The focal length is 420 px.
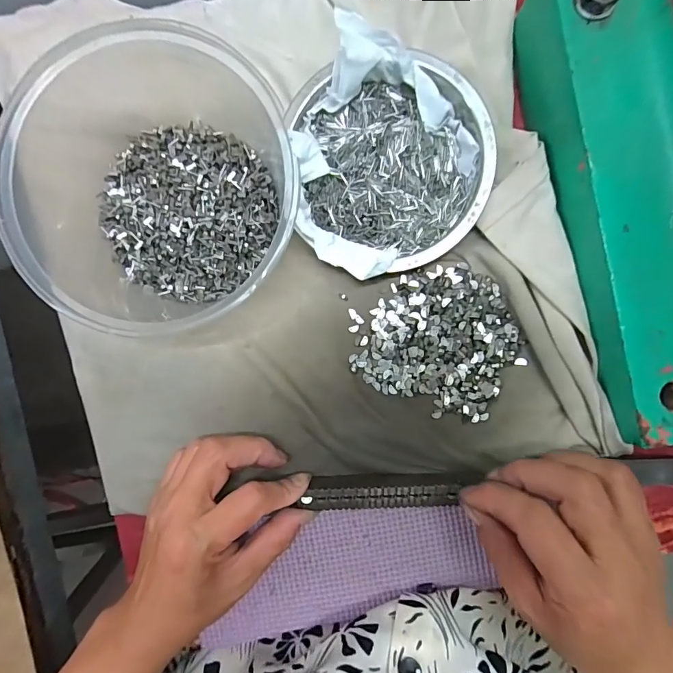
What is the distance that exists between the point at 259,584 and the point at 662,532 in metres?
0.263

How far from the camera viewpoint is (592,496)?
18.5 centimetres

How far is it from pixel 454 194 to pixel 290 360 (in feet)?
0.468

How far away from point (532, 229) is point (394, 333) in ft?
0.321

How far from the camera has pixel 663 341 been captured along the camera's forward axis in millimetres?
215

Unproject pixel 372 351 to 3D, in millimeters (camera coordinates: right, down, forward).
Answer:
(22, 9, 259)

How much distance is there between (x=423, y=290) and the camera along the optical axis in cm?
25.7

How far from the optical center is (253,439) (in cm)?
23.5

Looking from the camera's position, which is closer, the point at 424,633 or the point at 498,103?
the point at 424,633

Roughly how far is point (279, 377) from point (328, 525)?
100 millimetres

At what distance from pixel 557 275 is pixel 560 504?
124 millimetres

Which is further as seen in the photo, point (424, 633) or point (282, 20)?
point (282, 20)

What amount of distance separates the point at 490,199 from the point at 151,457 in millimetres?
257

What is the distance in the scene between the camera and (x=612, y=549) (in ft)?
0.602

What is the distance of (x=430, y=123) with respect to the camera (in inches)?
9.99

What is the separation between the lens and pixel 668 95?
0.205m

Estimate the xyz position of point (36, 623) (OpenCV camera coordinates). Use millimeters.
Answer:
(-185, 177, 252)

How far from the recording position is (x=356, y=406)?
260 mm

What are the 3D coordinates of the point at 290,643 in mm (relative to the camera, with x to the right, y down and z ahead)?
(-30, 205, 274)

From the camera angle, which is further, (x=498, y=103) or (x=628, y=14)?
(x=498, y=103)

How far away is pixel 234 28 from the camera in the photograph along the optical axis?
0.883 ft
